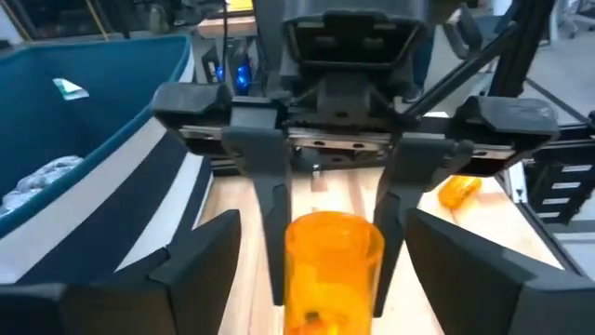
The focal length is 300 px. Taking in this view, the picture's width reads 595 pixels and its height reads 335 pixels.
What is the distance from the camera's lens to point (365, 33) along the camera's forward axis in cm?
10.7

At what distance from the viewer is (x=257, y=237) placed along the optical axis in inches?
18.72

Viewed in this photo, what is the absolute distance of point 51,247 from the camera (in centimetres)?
19.6

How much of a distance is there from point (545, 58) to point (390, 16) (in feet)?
11.653

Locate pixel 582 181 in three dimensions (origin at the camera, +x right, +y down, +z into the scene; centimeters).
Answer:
(55.7, 2.2, 58.6)

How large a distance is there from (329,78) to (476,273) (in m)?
0.098

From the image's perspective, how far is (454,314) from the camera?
79 millimetres

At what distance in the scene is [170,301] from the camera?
5.8 cm

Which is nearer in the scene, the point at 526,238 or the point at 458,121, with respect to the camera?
the point at 458,121

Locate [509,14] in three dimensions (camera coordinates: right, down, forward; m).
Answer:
(0.293, -0.217, 0.414)

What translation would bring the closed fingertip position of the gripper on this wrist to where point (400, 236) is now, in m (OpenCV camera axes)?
(0.036, 0.012, 0.029)

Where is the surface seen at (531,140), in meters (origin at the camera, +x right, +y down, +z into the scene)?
(0.100, -0.013, 0.129)

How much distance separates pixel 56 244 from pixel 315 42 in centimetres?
21.2

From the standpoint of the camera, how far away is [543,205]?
2.057 ft

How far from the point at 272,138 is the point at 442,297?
89mm

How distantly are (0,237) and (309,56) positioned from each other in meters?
0.193

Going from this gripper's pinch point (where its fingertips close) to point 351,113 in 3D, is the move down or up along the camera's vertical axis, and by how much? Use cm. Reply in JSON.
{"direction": "up", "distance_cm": 4.6}

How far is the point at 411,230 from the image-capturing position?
103mm

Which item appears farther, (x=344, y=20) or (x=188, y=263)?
(x=344, y=20)

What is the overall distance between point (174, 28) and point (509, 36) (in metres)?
5.122

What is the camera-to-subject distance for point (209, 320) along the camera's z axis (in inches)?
3.07

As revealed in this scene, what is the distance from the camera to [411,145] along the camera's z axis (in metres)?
0.130

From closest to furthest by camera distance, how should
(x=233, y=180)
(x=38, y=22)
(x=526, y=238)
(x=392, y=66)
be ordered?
(x=392, y=66), (x=526, y=238), (x=233, y=180), (x=38, y=22)

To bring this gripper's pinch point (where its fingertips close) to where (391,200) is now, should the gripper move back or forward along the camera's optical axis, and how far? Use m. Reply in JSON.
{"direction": "forward", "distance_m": 0.030}

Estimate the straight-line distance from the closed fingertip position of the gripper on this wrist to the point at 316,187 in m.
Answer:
0.450

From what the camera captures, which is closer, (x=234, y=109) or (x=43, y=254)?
(x=234, y=109)

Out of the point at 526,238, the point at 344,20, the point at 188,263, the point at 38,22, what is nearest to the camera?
the point at 188,263
